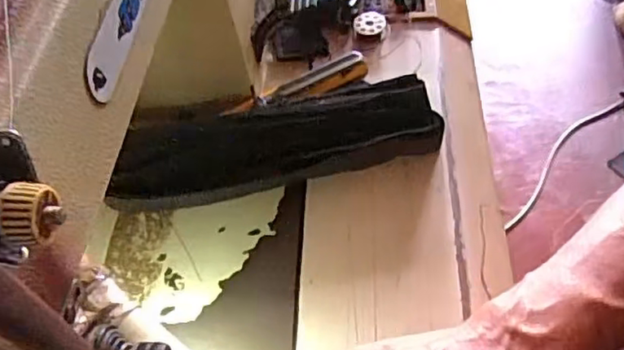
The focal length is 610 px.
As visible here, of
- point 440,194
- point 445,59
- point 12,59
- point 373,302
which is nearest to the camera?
point 12,59

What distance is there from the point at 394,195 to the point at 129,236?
170 mm

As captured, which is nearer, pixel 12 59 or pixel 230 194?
pixel 12 59

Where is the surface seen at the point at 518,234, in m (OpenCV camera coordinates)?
(0.411, 0.117, 1.220)

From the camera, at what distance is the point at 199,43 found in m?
0.399

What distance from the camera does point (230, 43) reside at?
40.9cm

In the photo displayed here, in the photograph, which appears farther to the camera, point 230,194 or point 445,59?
point 445,59

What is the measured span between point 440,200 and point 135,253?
19.2cm

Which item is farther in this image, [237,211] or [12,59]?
[237,211]

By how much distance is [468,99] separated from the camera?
1.464 ft

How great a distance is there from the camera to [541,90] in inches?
59.92

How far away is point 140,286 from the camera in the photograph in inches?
14.37

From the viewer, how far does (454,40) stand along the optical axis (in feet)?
1.581

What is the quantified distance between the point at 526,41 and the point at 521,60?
2.84 inches

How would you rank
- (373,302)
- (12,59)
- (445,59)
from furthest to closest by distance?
1. (445,59)
2. (373,302)
3. (12,59)

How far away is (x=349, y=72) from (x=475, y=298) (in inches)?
7.09

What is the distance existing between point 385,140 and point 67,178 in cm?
23.5

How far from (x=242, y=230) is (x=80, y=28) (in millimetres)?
205

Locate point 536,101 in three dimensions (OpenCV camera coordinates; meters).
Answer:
(0.550, -0.181, 1.504)

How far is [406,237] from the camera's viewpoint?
0.367 m

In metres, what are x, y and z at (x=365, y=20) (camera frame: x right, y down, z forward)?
(0.042, -0.121, 0.483)

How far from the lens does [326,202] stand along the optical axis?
0.386 meters

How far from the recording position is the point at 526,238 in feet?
3.953
